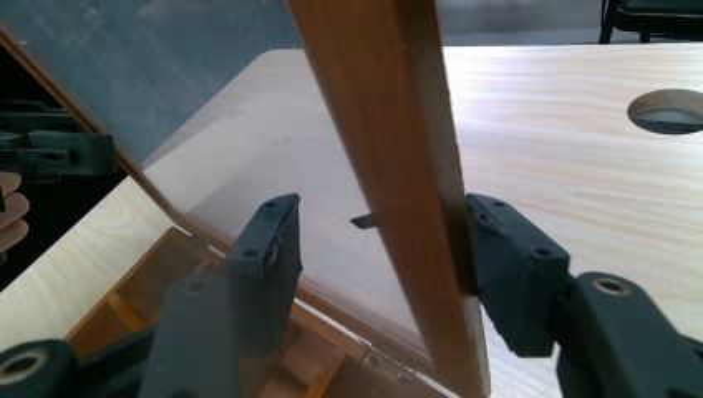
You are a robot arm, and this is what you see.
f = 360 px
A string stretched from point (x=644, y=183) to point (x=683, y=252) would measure 0.051 meters.
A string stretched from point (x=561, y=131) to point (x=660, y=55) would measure 0.110 meters.
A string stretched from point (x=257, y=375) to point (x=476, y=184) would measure 0.205 meters.
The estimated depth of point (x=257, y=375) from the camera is 0.237 meters.
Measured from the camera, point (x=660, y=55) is 0.290 meters away.
